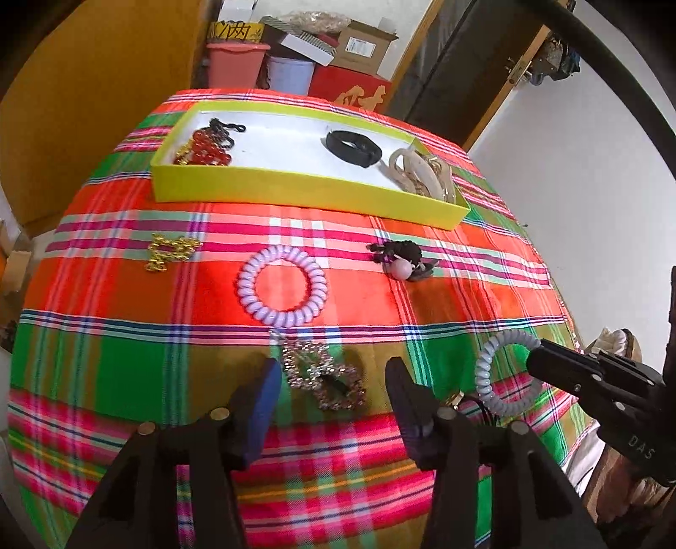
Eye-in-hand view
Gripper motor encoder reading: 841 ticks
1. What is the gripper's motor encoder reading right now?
841 ticks
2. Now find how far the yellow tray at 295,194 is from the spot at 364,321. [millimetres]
104
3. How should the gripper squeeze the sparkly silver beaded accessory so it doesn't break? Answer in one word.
Gently
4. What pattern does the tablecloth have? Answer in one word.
Plaid
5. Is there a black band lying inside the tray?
Yes, a black band is lying inside the tray.
